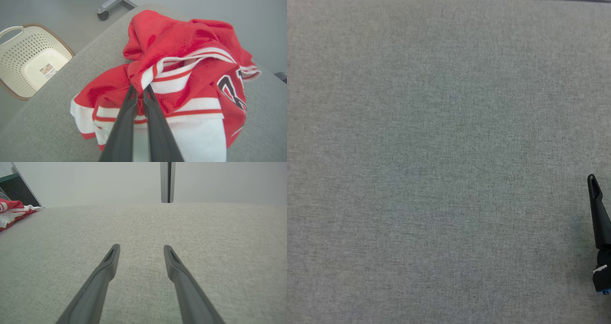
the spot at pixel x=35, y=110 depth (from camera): 0.167 m
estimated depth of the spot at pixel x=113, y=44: 0.214 m
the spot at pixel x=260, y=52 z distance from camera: 0.422 m
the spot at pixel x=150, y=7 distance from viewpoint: 0.283 m
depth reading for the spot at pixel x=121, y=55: 0.202 m
